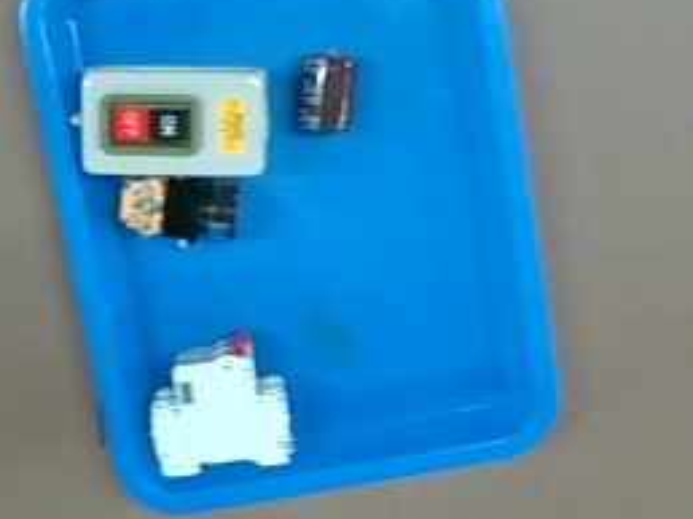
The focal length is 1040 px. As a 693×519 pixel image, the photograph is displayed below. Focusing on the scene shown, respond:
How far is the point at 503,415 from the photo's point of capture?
63.7cm

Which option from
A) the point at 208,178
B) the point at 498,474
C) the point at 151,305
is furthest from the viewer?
the point at 498,474

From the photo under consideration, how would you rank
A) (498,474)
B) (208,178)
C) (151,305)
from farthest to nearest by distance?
(498,474)
(151,305)
(208,178)

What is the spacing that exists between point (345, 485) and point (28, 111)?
28.7 centimetres

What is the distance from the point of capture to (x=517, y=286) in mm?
615

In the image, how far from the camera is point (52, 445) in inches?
24.98

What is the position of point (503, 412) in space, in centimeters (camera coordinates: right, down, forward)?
(9.1, 9.0, 63.9)

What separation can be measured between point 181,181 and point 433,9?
0.175 meters

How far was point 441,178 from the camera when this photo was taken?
620mm

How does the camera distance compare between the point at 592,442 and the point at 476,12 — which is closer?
the point at 476,12

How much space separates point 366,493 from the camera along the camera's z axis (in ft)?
2.164

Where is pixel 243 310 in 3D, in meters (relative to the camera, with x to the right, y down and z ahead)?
(-0.063, 0.030, 0.626)

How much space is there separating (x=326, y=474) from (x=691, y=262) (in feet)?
0.822

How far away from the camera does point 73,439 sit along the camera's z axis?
0.635m

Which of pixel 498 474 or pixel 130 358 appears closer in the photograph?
pixel 130 358

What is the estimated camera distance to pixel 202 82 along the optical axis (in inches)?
21.44

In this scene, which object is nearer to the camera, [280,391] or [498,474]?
[280,391]

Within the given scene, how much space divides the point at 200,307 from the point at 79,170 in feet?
0.372

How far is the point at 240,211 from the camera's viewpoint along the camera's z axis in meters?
0.612

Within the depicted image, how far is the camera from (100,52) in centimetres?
58.7

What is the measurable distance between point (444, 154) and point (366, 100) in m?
0.056

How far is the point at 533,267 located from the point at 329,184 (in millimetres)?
125

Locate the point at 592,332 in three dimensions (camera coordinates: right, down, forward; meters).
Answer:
(0.145, 0.043, 0.650)
